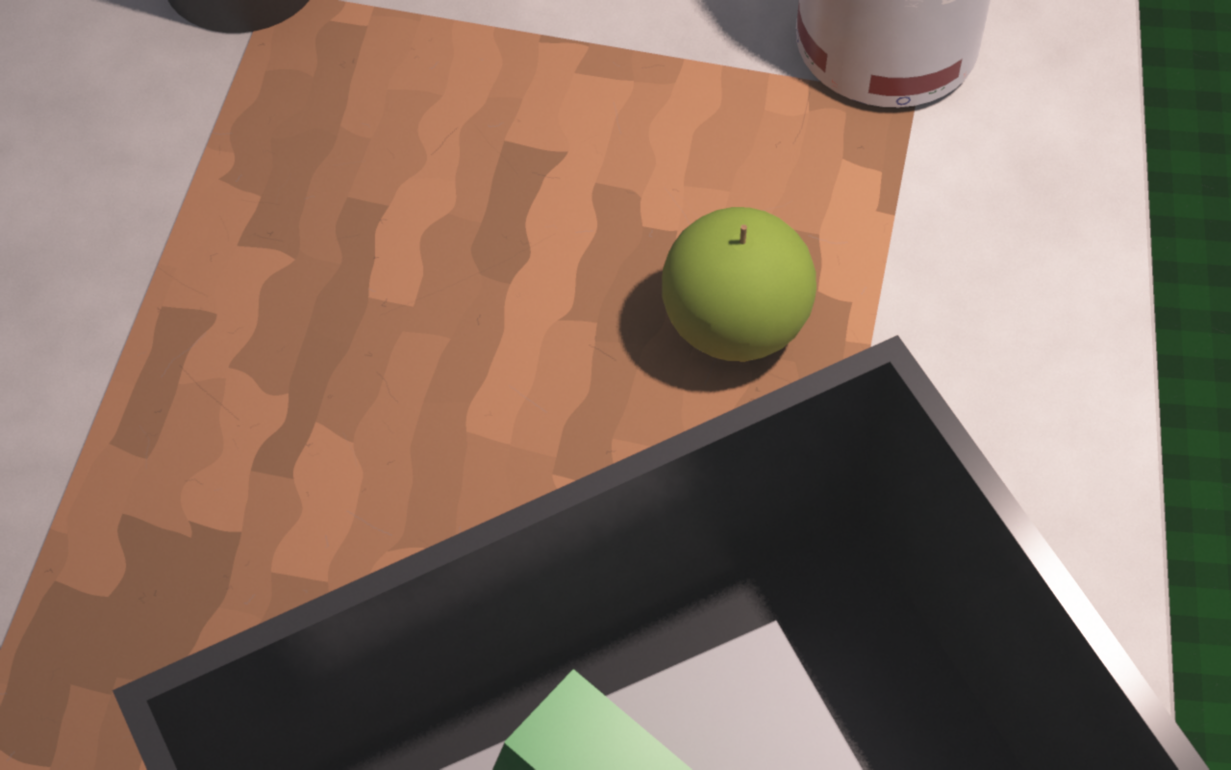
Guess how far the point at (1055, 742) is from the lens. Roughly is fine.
0.77 m.
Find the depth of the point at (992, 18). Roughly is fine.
1.02 m.
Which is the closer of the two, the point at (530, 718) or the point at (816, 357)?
The point at (530, 718).
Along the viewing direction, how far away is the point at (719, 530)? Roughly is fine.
0.81 m.
